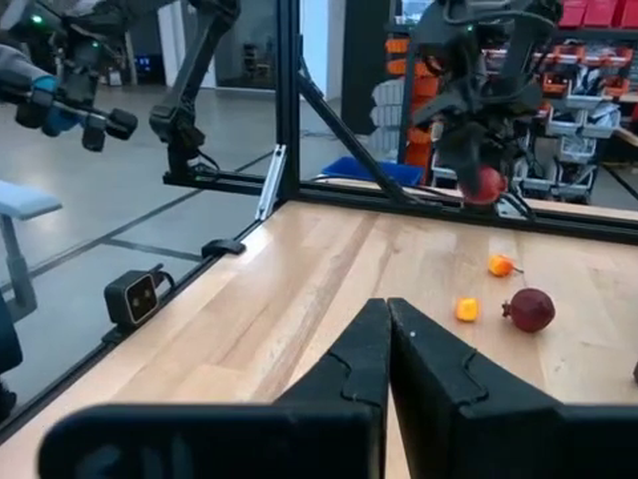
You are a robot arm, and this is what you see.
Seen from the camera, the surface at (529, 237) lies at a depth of 28in.
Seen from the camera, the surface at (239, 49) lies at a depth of 201in.
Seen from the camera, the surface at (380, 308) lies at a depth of 4in.
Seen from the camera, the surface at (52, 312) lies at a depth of 76in.
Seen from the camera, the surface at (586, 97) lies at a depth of 79in.
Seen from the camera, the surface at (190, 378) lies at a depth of 16in.
